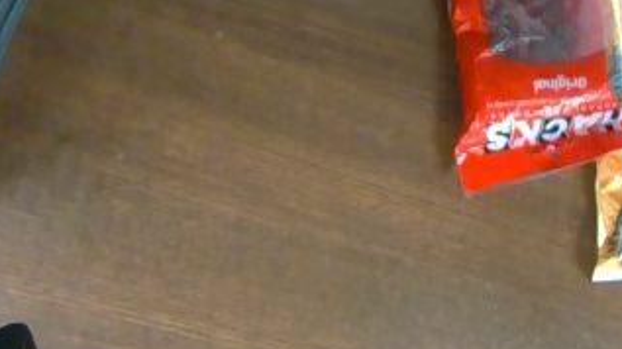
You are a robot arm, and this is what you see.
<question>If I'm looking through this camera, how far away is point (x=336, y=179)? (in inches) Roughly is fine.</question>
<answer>~15 in</answer>
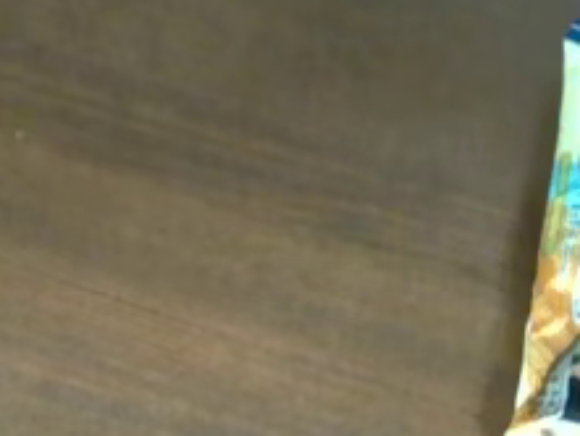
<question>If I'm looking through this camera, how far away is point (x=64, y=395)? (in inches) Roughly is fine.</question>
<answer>~14 in</answer>
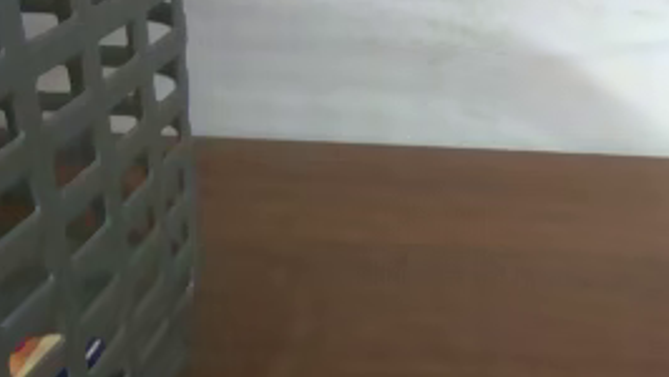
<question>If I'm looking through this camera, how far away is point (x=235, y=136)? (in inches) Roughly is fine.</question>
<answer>~27 in</answer>
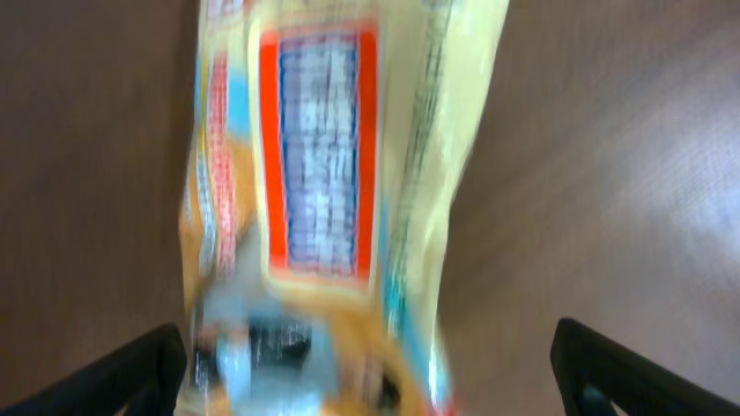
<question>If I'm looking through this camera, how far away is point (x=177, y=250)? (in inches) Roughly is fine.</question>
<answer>~7 in</answer>
